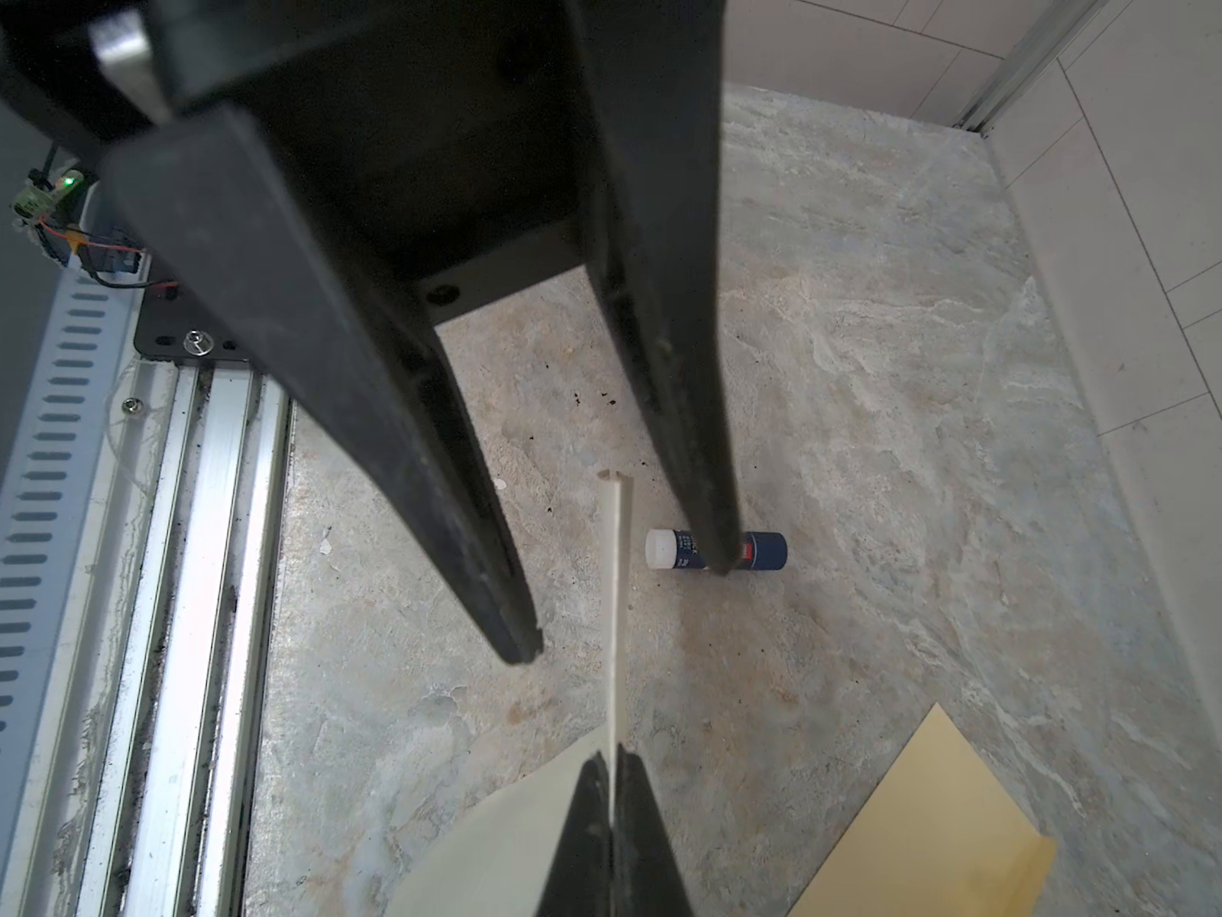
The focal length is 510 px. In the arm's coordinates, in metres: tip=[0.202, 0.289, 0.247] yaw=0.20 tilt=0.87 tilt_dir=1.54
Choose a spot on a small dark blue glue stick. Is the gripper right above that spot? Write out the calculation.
Small dark blue glue stick: at (757, 558)
Where the gripper would land: (503, 738)
Offset right in the picture ≈ 0.162 m
Offset up in the picture ≈ 0.102 m
Picture right, in the arm's axes = (cos(yaw), sin(yaw)) = (cos(0.20), sin(0.20)) = (0.980, 0.199)
Picture up, in the arm's axes = (-sin(yaw), cos(yaw)) = (-0.199, 0.980)
Move = offset right × picture right + offset up × picture up = 0.162 × (0.980, 0.199) + 0.102 × (-0.199, 0.980) = (0.138, 0.132) m
New position = tip + move = (0.202, 0.289) + (0.138, 0.132) = (0.340, 0.421) m
Length of the move = √(0.138² + 0.132²) = 0.191 m
Lined up (within 0.02 m)? 0.191 ≥ 0.02, so no
